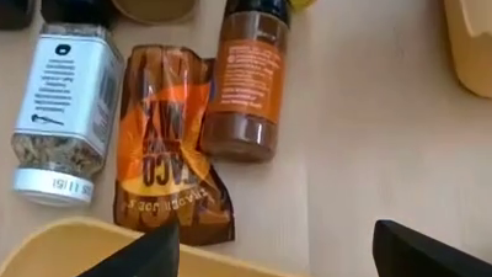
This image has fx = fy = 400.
Query: Numbering them 1 and 2 from the right in this photo, which gets number 1, the brown jar near (247,72) or the orange-brown packet near (167,147)?
(1) the orange-brown packet (2) the brown jar
Result: 2
Query: Asked which side of the brown jar near (247,72) the orange-brown packet near (167,147) is on, which answer would be a lie, right or left?
(1) right (2) left
Result: 1
